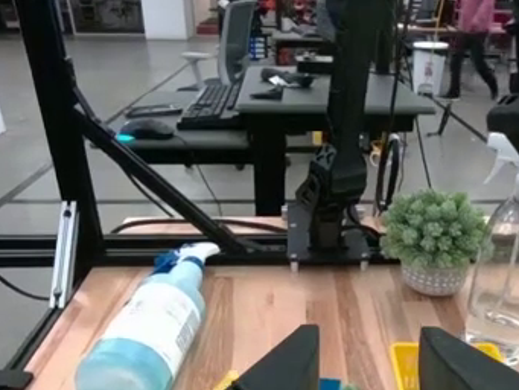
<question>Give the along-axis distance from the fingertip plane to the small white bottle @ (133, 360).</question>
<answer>Approximately 12.0in.</answer>
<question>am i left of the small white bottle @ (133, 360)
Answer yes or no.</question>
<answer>no</answer>
